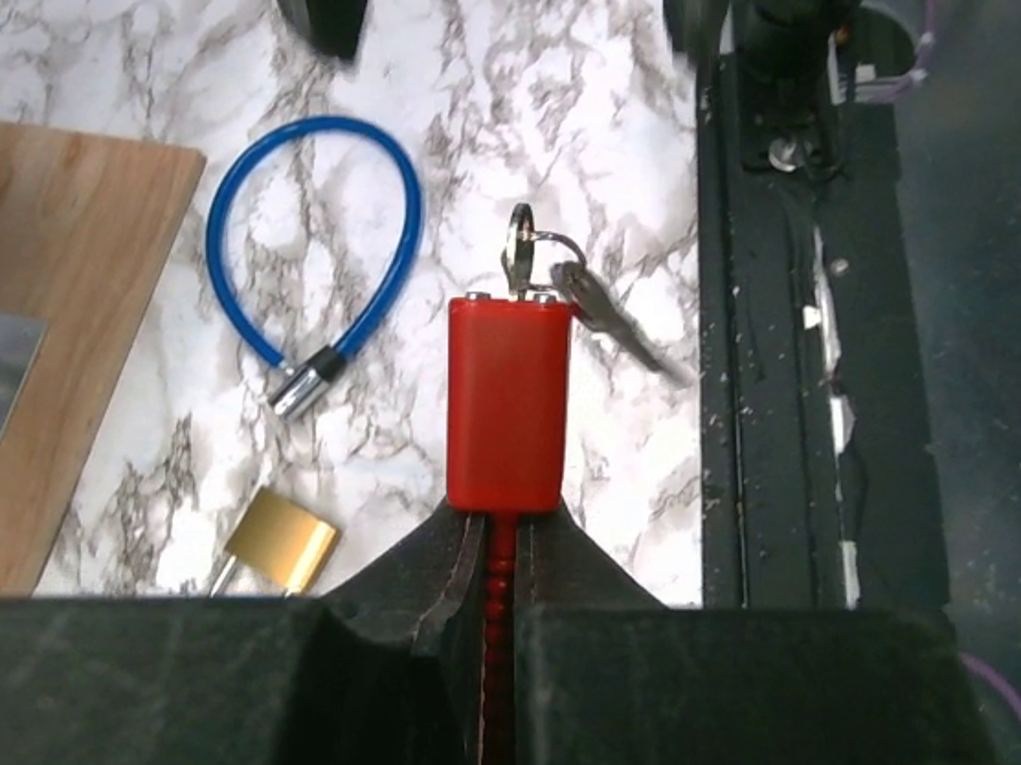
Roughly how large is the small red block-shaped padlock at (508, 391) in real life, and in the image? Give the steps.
Physical size ≈ 3.0 cm
Edge pixels: (507, 512), (510, 302)
Apparent size = sqrt((510 - 507)^2 + (512 - 302)^2) = 210 px
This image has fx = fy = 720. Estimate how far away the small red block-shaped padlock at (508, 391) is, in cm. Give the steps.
Distance = focal length * physical size / apparent size = 720 * 3.0 / 210 = 10.3 cm
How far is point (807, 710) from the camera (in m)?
0.030
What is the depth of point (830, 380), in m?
0.491
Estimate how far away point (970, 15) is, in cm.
56.0
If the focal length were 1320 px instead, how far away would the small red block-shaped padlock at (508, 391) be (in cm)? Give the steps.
Distance = focal length * physical size / apparent size = 1320 * 3.0 / 210 = 18.9 cm
